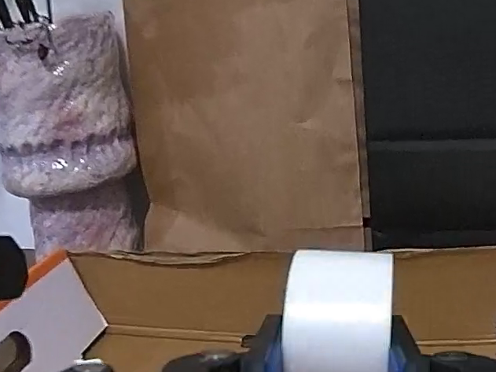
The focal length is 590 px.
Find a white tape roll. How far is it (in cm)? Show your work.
Location: (339, 296)
Edge pixels: (282, 328), (390, 333)
Apparent size = sqrt((390 - 282)**2 + (333 - 328)**2) = 108 px
Real size ~ 2.2 cm
Distance from the camera = focal length * real size / apparent size = 590 * 2.2 / 108 = 12.0 cm
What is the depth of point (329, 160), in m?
0.45
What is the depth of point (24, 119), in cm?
43.6
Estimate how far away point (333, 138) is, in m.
0.45
